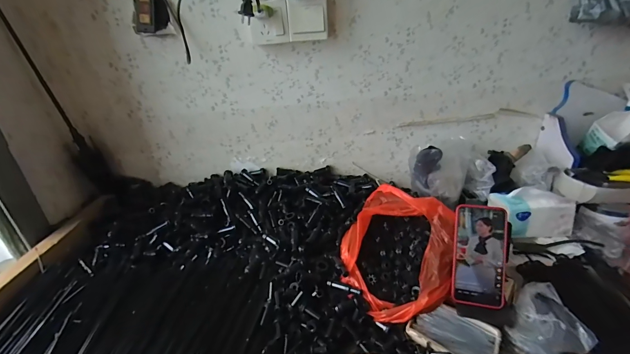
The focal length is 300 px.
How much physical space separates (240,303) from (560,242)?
2.254 feet

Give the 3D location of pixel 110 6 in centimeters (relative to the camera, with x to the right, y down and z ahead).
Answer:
(-46.4, -38.8, 68.8)

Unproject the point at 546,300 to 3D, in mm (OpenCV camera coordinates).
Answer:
(396, 212, 522)

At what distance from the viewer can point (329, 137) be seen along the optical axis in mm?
828

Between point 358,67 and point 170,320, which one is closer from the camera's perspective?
point 170,320

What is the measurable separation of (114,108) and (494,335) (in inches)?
37.77

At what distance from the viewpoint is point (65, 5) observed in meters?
0.68

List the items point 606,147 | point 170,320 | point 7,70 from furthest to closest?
1. point 606,147
2. point 7,70
3. point 170,320

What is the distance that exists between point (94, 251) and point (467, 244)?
74.5 cm

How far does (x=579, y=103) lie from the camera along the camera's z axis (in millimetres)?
784

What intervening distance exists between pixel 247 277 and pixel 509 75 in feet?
2.56

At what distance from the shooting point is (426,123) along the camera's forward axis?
811mm

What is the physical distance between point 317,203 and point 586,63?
2.409 feet

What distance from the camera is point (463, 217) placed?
1.713 ft

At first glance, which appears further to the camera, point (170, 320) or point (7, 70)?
point (7, 70)

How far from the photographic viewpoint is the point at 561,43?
2.378ft

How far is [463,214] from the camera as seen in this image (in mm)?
522

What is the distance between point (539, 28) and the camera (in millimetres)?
707

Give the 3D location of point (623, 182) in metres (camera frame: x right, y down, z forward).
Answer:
(0.673, 0.012, 0.666)

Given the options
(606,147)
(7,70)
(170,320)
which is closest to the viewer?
(170,320)

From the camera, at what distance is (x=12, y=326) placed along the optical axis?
0.49m

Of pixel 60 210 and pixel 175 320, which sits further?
pixel 60 210

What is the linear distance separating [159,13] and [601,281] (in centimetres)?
106.9
